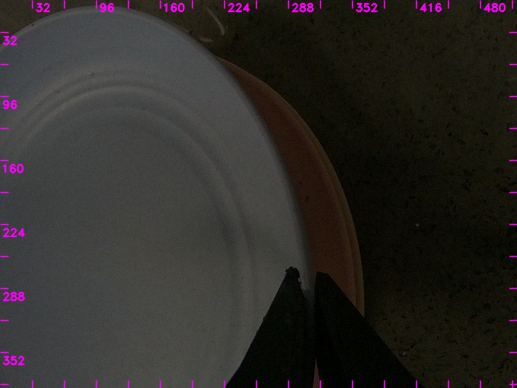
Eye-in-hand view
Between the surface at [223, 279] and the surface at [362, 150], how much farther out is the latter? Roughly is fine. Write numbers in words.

Three centimetres.

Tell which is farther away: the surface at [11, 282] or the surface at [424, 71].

The surface at [11, 282].

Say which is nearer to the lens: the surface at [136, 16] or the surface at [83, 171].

The surface at [136, 16].

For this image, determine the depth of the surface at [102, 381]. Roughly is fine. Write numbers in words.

Fourteen centimetres.

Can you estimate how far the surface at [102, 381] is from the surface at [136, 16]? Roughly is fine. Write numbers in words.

Fourteen centimetres.

